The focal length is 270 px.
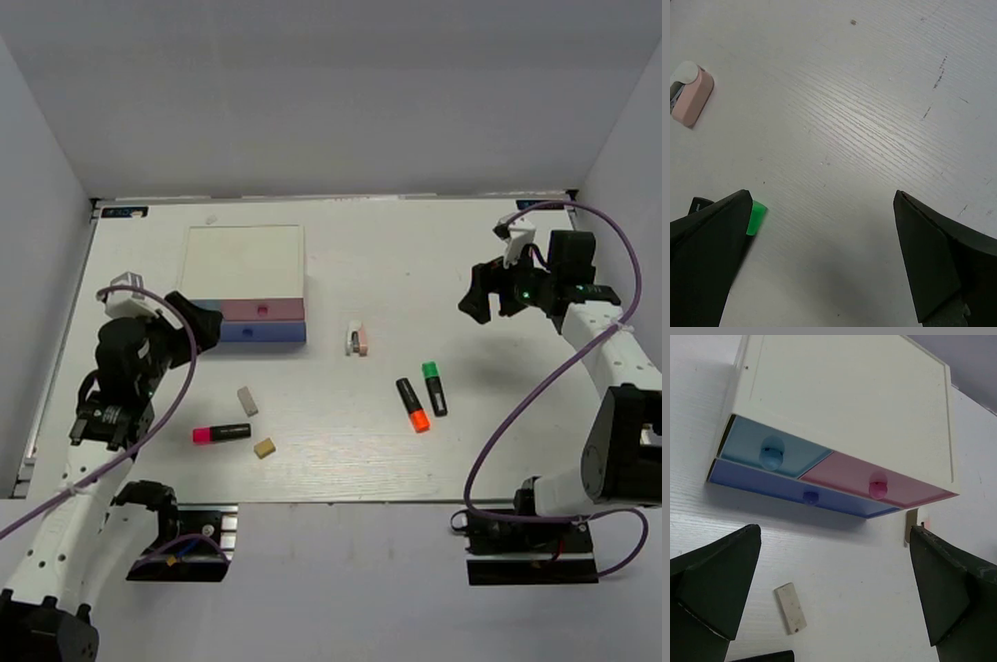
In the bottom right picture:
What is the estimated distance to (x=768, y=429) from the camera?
0.19 meters

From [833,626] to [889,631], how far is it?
9.5 cm

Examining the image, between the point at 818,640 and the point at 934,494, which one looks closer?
the point at 934,494

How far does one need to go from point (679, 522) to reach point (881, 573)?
0.28m

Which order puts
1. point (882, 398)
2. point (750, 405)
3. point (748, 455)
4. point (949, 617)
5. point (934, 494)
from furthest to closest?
point (934, 494), point (882, 398), point (748, 455), point (750, 405), point (949, 617)

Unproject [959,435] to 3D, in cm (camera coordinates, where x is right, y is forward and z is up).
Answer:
(29.6, 61.3, 14.7)

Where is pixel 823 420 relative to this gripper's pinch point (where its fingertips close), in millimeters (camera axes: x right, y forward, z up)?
(-8, 61, 79)

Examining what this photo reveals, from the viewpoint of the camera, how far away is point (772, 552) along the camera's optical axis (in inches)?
12.80

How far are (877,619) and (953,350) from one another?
0.58 m

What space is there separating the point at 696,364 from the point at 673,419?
0.276 feet

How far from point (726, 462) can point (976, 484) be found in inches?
21.71

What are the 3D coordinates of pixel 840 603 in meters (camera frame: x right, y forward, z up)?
(0.010, 0.354, -0.140)

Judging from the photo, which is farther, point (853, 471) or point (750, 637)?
point (750, 637)

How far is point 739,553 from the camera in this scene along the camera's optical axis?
0.12m

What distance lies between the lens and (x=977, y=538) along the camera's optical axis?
0.55 m

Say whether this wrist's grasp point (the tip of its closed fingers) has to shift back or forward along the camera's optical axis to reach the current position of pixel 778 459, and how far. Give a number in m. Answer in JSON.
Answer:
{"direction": "forward", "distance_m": 0.070}

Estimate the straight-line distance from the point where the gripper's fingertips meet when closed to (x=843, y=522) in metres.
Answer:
0.24

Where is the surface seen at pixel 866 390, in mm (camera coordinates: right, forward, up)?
(30, 245, 99)

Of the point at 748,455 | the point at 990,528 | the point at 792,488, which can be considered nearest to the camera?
the point at 748,455

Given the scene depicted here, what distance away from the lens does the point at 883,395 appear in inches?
10.08

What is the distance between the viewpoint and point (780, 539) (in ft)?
1.10

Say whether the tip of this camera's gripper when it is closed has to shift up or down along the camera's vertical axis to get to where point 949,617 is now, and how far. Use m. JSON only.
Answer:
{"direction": "down", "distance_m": 0.023}

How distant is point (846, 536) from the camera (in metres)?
0.39

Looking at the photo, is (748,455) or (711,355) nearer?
(748,455)

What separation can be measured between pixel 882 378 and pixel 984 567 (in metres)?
0.23

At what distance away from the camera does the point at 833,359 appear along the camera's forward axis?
0.767 feet

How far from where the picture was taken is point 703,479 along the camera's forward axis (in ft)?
1.01
